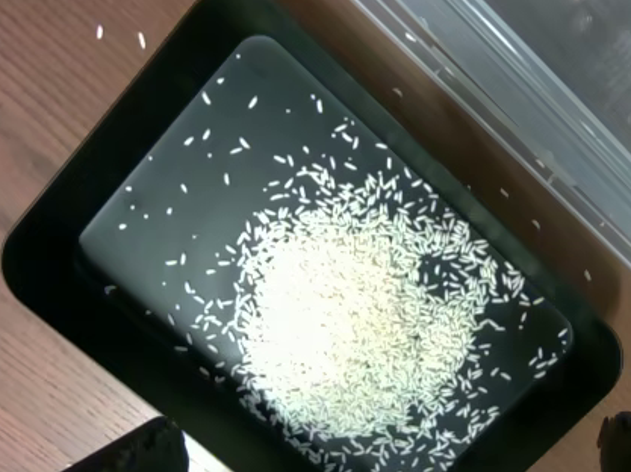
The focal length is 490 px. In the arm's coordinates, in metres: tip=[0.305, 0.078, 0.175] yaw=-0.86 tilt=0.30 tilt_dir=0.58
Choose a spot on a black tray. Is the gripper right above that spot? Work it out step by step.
Black tray: at (58, 280)
Going straight down, the gripper lands at: (373, 277)
Gap right in the picture: about -0.169 m
Gap up in the picture: about -0.001 m
Picture right, in the arm's axes = (cos(yaw), sin(yaw)) = (cos(-0.86), sin(-0.86)) = (0.652, -0.758)
Picture up, in the arm's axes = (-sin(yaw), cos(yaw)) = (0.758, 0.652)
Move = gap right * picture right + gap up * picture up = -0.169 * (0.652, -0.758) + (-0.001) * (0.758, 0.652) = (-0.111, 0.127) m
New position = tip + move = (0.305, 0.078) + (-0.111, 0.127) = (0.194, 0.205) m
Length of the move = sqrt((-0.111)^2 + 0.127^2) = 0.169 m
Lined up (within 0.02 m)? 0.169 >= 0.02, so no
